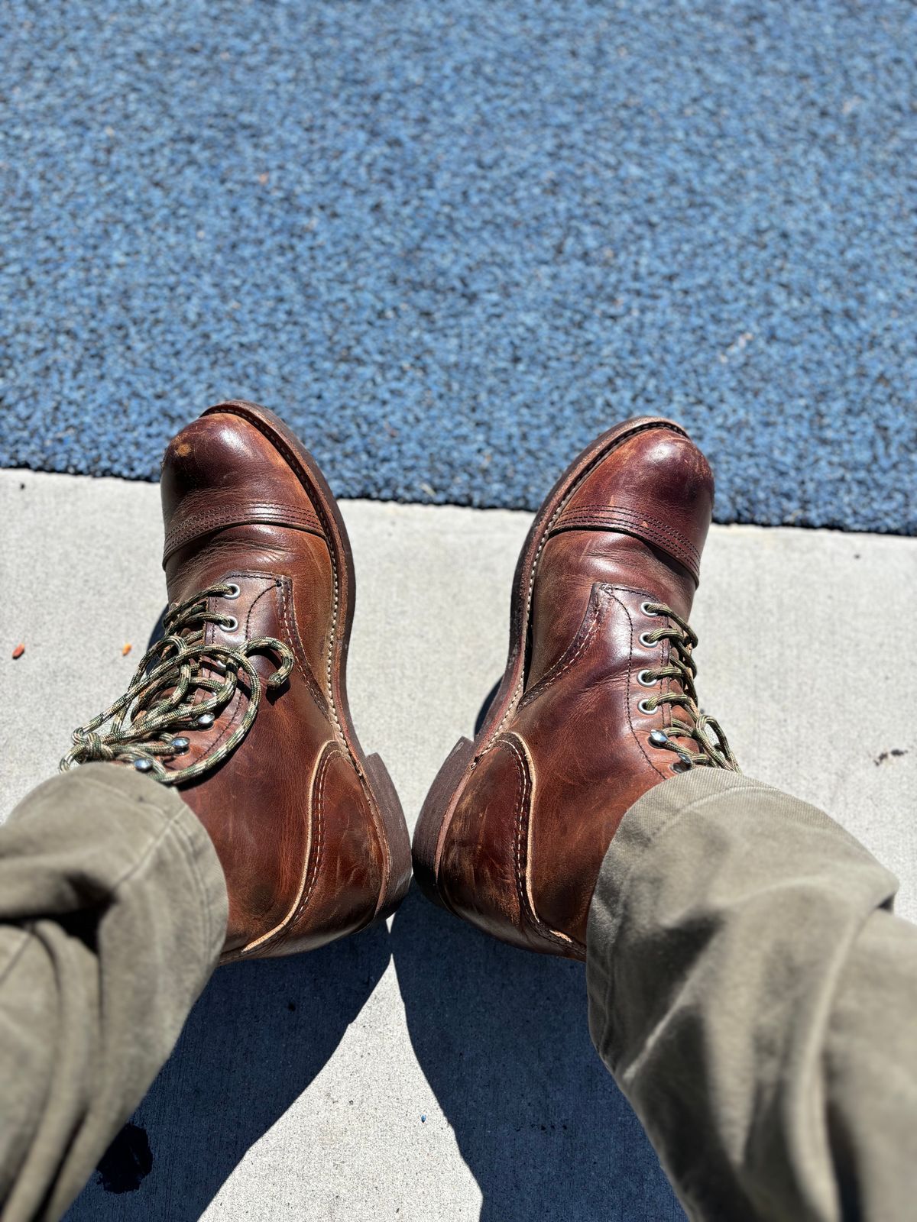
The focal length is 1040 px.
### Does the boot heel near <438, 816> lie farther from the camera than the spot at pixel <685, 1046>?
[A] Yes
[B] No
[A] Yes

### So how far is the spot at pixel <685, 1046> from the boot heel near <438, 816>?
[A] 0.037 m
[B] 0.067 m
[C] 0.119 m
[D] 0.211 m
[D] 0.211 m

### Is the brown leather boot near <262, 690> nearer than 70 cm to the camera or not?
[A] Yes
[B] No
[A] Yes

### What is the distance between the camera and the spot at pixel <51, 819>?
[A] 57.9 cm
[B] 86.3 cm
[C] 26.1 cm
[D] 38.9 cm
[D] 38.9 cm

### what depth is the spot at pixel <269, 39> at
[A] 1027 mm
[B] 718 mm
[B] 718 mm

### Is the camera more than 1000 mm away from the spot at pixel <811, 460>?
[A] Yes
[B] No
[B] No

